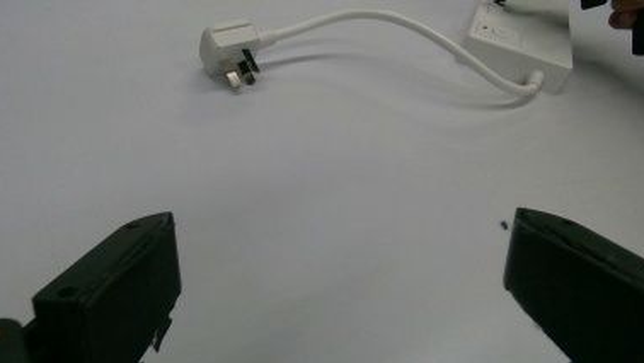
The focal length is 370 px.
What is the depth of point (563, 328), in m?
0.077
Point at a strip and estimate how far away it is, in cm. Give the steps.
Position in the image: (520, 46)
Endpoints: (470, 28), (571, 58)
Size in the image = √((571 − 470)² + (58 − 28)²) = 105 px
Real size ≈ 8.5 cm
Distance from the camera = focal length × real size ÷ size in the image = 370 × 8.5 ÷ 105 = 30.0 cm
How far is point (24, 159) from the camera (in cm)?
19.4
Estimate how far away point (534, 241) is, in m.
0.082
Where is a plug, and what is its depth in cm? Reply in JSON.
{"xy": [230, 45], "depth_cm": 23.8}
